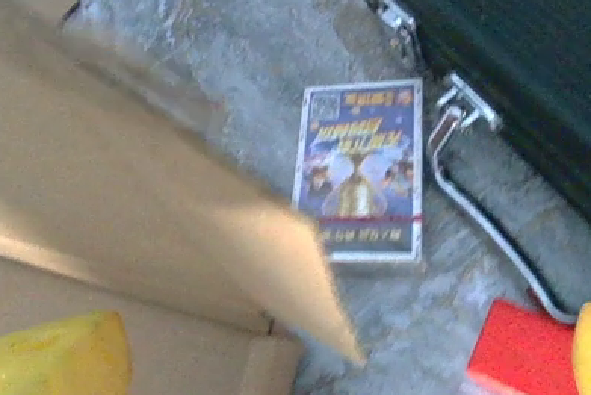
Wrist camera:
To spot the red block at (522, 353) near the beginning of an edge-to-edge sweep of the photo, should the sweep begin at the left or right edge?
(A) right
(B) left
A
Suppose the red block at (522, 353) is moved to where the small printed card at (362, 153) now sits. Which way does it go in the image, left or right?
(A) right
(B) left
B
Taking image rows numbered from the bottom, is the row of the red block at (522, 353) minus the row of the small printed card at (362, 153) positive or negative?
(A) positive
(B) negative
B
